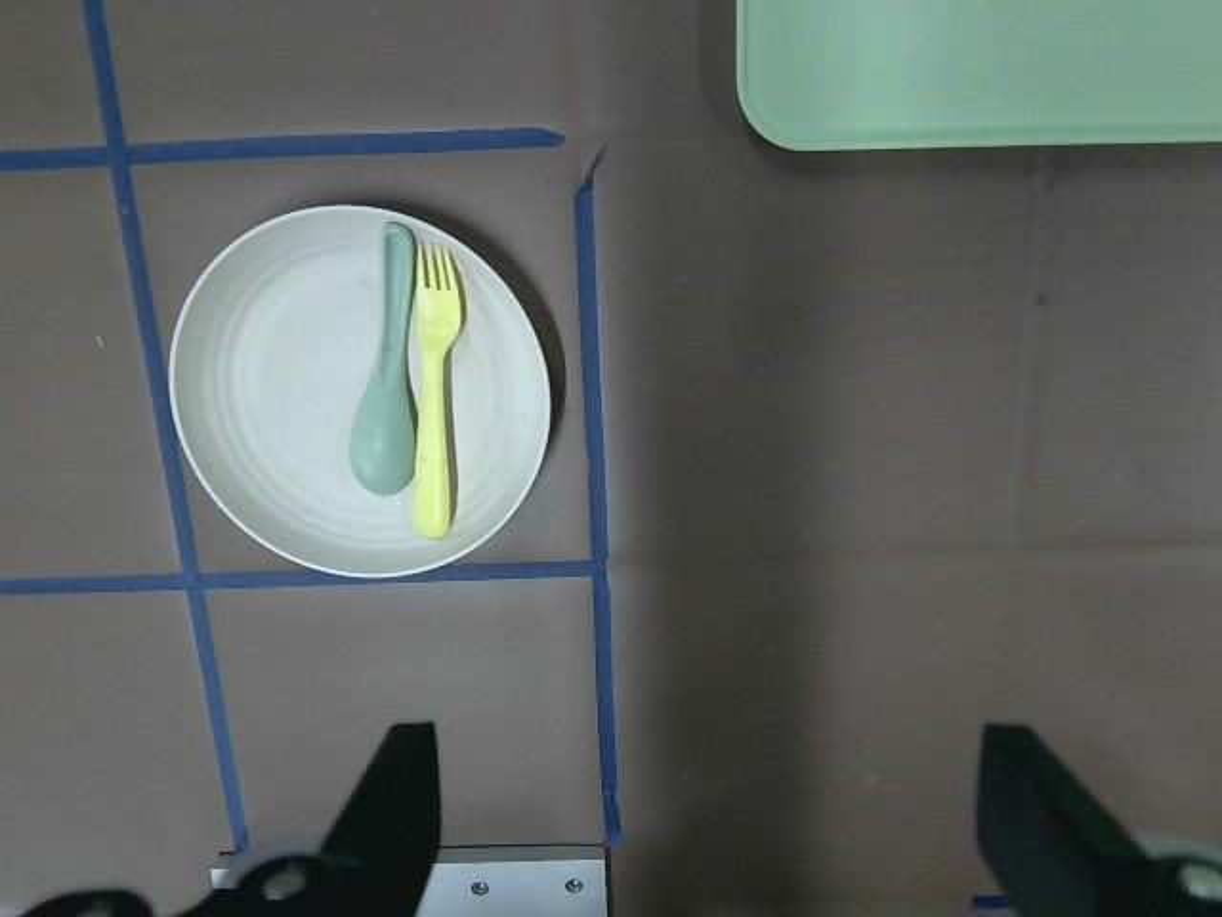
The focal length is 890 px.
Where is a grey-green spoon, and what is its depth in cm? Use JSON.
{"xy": [379, 447], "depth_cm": 49.3}
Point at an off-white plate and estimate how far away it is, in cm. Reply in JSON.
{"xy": [277, 329], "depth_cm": 48.5}
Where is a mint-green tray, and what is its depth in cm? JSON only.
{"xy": [837, 75], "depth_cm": 45.0}
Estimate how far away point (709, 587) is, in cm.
53.0
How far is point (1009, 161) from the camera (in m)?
0.46
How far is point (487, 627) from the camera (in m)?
0.54
